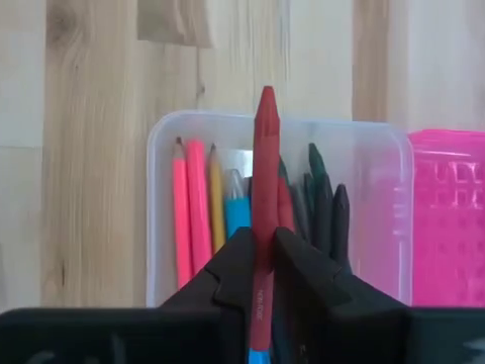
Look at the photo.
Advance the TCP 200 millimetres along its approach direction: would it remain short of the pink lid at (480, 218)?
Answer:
no
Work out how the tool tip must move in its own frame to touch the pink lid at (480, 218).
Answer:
You'd move 16.5 centimetres right, 4.8 centimetres down and 10.9 centimetres forward.
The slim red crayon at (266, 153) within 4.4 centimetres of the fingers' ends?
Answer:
yes
